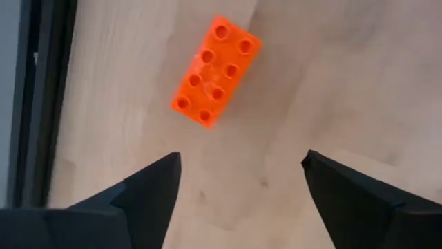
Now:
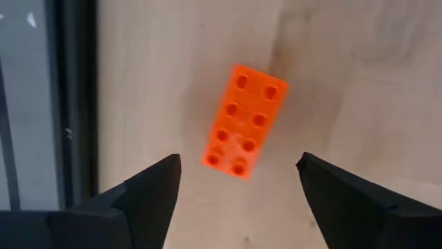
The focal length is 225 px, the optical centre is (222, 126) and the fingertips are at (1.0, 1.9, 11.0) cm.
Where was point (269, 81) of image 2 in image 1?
[246, 36]
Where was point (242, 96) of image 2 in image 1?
[219, 45]
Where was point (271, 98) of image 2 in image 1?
[245, 52]
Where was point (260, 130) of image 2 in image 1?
[230, 80]
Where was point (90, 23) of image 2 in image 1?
out of view
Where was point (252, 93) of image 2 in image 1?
[229, 43]
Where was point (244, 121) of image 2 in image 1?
[218, 69]
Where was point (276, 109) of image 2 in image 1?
[248, 64]
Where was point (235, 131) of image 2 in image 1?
[208, 78]
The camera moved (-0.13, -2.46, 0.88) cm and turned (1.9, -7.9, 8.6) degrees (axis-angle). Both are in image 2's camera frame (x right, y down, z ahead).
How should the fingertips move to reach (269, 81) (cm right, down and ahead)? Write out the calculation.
Same point in image 1: (246, 36)
Lens distortion: small
Corrected for the turn = (246, 36) rotated by (-1.9, 7.9, -8.6) degrees = (264, 38)
Disparity in y = 38 − 81 = -43 px
Pixels from centre = 38 − 126 = -88 px
Depth = (focal length × move down − pixels from centre × move ahead) / disparity = (225 × (-2.46) − (-88) × 0.88) / (-43) = (-553.5 − (-77.44)) / (-43) = -476.06 / (-43) = 11.1 cm
Right of the camera = (x − centre x) × depth / focal length = (269 − 222) × 11.1 / 225 = 2.3 cm
Down from the camera = (y − centre y) × depth / focal length = (81 − 126) × 11.1 / 225 = -2.2 cm
From the fingertips = (right, down, depth) − fingertips = (2.3, -2.2, 11.1) − (1.0, 1.9, 11.0) = (1.3, -4.1, 0.1) cm
Between the fingers? no
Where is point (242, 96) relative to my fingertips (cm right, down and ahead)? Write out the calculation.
Same point in image 1: (219, 45)
Lens distortion: small
Corrected for the turn = (219, 45) rotated by (-1.9, 7.9, -8.6) degrees = (238, 52)
Disparity in y = 52 − 96 = -44 px
Pixels from centre = 52 − 126 = -74 px
Depth = (focal length × move down − pixels from centre × move ahead) / disparity = (225 × (-2.46) − (-74) × 0.88) / (-44) = (-553.5 − (-65.12)) / (-44) = -488.38 / (-44) = 11.1 cm
Right of the camera = (x − centre x) × depth / focal length = (242 − 222) × 11.1 / 225 = 1.0 cm
Down from the camera = (y − centre y) × depth / focal length = (96 − 126) × 11.1 / 225 = -1.5 cm
From the fingertips = (right, down, depth) − fingertips = (1.0, -1.5, 11.1) − (1.0, 1.9, 11.0) = (0.0, -3.4, 0.1) cm
Between the fingers? no
